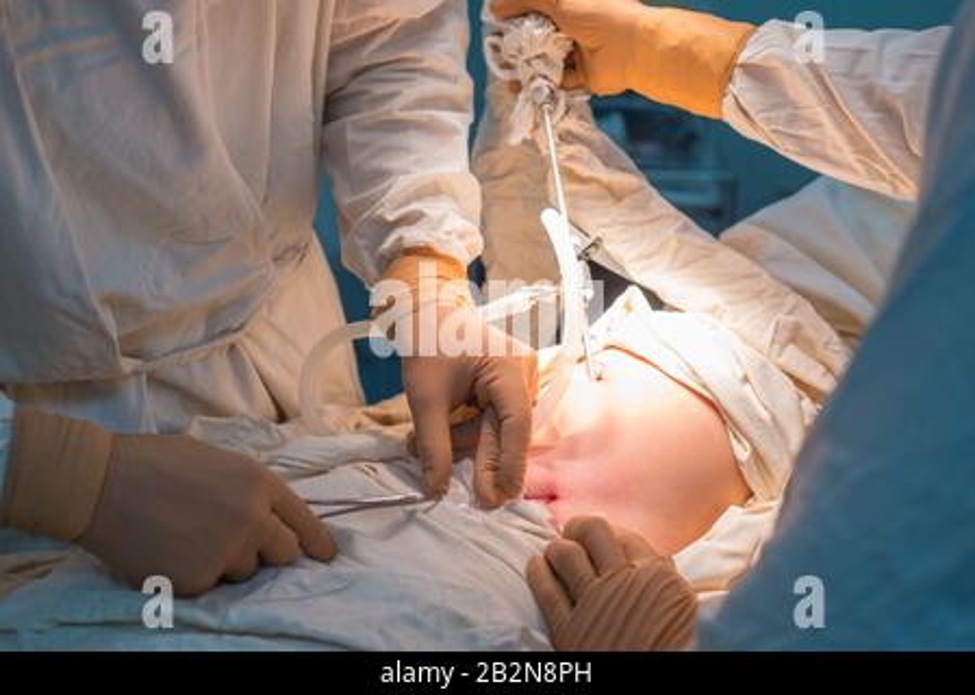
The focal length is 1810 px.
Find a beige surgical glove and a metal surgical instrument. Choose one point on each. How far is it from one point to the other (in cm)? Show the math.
Beige surgical glove: at (461, 378), depth: about 142.5 cm
Metal surgical instrument: at (363, 504), depth: about 134.0 cm
Gap in the image plane: about 11.6 cm
Depth gap = 142.5 - 134.0 = 8.5 cm
Straight-line distance = sqrt(gap in the image plane^2 + depth gap^2) = sqrt(11.6^2 + 8.5^2) = 14.4 cm
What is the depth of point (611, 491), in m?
1.384
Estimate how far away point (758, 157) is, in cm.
190.6
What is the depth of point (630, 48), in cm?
152.3
